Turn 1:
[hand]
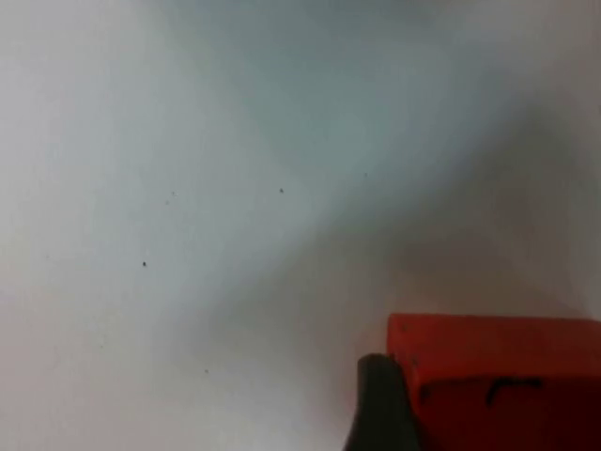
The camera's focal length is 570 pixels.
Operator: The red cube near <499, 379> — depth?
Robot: 3.7 inches
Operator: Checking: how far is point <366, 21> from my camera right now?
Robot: 5.4 inches
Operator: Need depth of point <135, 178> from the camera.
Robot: 5.6 inches
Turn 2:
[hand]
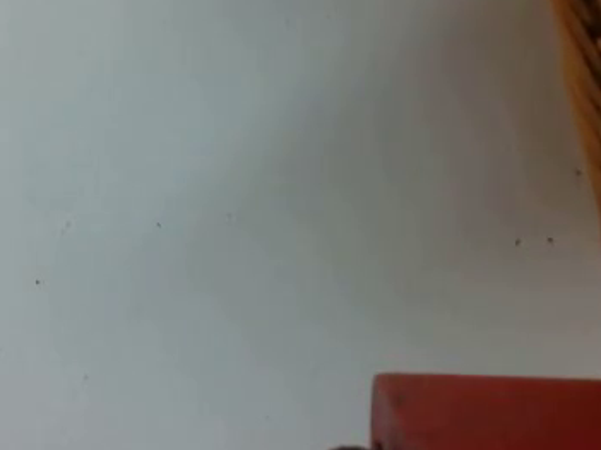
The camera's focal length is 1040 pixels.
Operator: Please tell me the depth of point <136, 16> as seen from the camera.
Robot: 12.2 inches
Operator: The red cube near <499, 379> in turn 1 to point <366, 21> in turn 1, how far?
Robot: 3.4 inches
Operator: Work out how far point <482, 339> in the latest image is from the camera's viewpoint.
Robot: 12.0 inches
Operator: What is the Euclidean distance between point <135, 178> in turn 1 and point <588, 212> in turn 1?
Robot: 4.3 inches
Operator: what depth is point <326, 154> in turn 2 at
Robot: 12.2 inches
